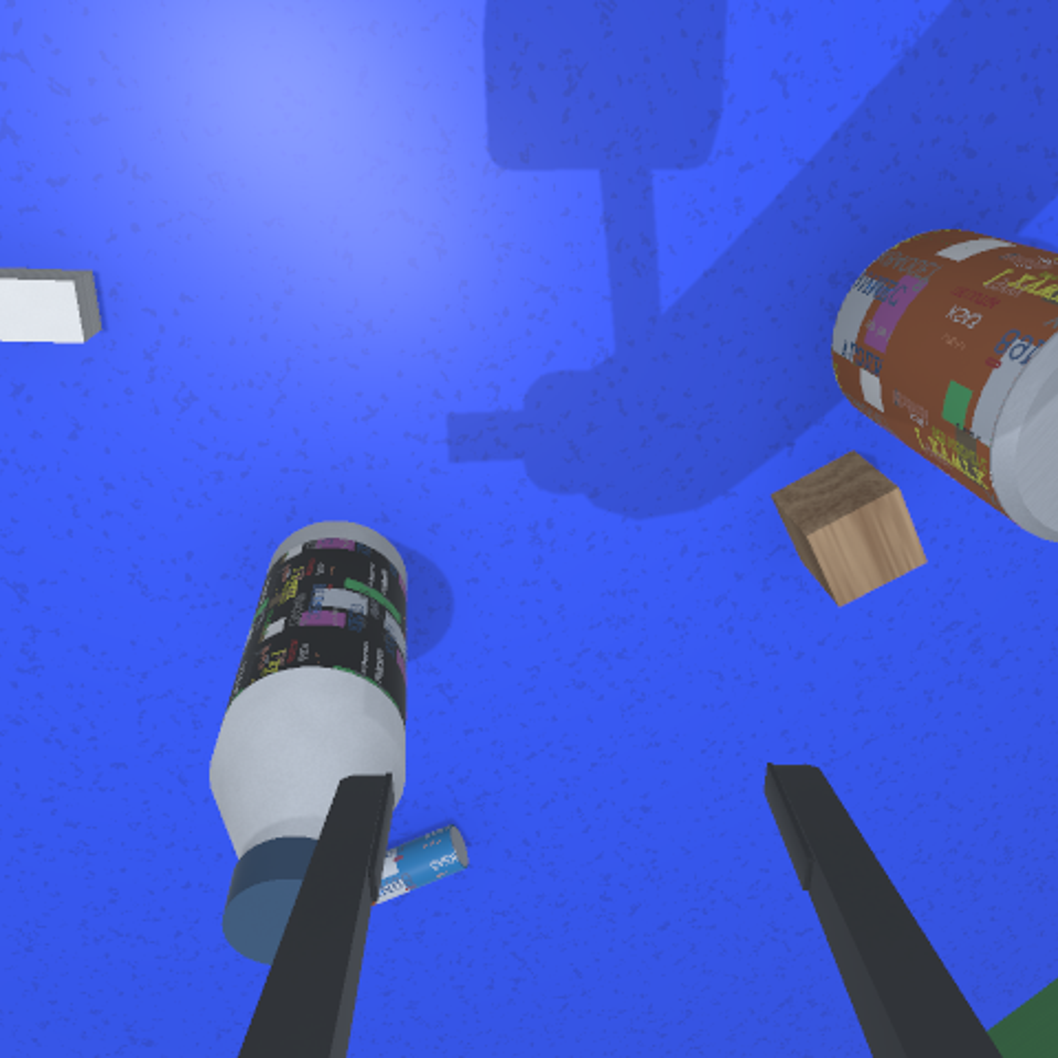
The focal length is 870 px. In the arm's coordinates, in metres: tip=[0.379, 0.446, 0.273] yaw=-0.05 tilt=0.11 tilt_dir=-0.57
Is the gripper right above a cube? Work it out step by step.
Cube: pixel (849, 527)
Where the gripper would land: (484, 390)
Offset right in the picture ≈ 0.132 m
Offset up in the picture ≈ -0.048 m
Picture right, in the arm's axes = (cos(yaw), sin(yaw)) = (cos(-0.05), sin(-0.05)) = (0.999, -0.050)
Picture up, in the arm's axes = (-sin(yaw), cos(yaw)) = (0.050, 0.999)
Move = offset right × picture right + offset up × picture up = 0.132 × (0.999, -0.050) + (-0.048) × (0.050, 0.999) = (0.129, -0.055) m
New position = tip + move = (0.379, 0.446) + (0.129, -0.055) = (0.508, 0.391) m
Length of the move = √(0.129² + (-0.055)²) = 0.140 m
Lined up (within 0.02 m)? 0.140 ≥ 0.02, so no
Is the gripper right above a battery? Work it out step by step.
Battery: pixel (422, 862)
Where the gripper would land: (484, 390)
Offset right in the picture ≈ -0.038 m
Offset up in the picture ≈ -0.218 m
Picture right, in the arm's axes = (cos(yaw), sin(yaw)) = (cos(-0.05), sin(-0.05)) = (0.999, -0.050)
Picture up, in the arm's axes = (-sin(yaw), cos(yaw)) = (0.050, 0.999)
Move = offset right × picture right + offset up × picture up = -0.038 × (0.999, -0.050) + (-0.218) × (0.050, 0.999) = (-0.049, -0.216) m
New position = tip + move = (0.379, 0.446) + (-0.049, -0.216) = (0.330, 0.230) m
Length of the move = √((-0.049)² + (-0.216)²) = 0.221 m
Lined up (within 0.02 m)? 0.221 ≥ 0.02, so no
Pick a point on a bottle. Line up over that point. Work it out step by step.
Bottle: pixel (307, 715)
Where the gripper would land: (484, 390)
Offset right in the picture ≈ -0.058 m
Offset up in the picture ≈ -0.052 m
Picture right, in the arm's axes = (cos(yaw), sin(yaw)) = (cos(-0.05), sin(-0.05)) = (0.999, -0.050)
Picture up, in the arm's axes = (-sin(yaw), cos(yaw)) = (0.050, 0.999)
Move = offset right × picture right + offset up × picture up = -0.058 × (0.999, -0.050) + (-0.052) × (0.050, 0.999) = (-0.061, -0.049) m
New position = tip + move = (0.379, 0.446) + (-0.061, -0.049) = (0.318, 0.397) m
Length of the move = √((-0.061)² + (-0.049)²) = 0.078 m
Lined up to begin with (within 0.02 m)? 0.078 ≥ 0.02, so no
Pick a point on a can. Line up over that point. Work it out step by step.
Can: pixel (1041, 380)
Where the gripper would land: (484, 390)
Offset right in the picture ≈ 0.138 m
Offset up in the picture ≈ 0.030 m
Picture right, in the arm's axes = (cos(yaw), sin(yaw)) = (cos(-0.05), sin(-0.05)) = (0.999, -0.050)
Picture up, in the arm's axes = (-sin(yaw), cos(yaw)) = (0.050, 0.999)
Move = offset right × picture right + offset up × picture up = 0.138 × (0.999, -0.050) + 0.030 × (0.050, 0.999) = (0.139, 0.023) m
New position = tip + move = (0.379, 0.446) + (0.139, 0.023) = (0.518, 0.469) m
Length of the move = √(0.139² + 0.023²) = 0.141 m
Lined up to begin with (within 0.02 m)? 0.141 ≥ 0.02, so no
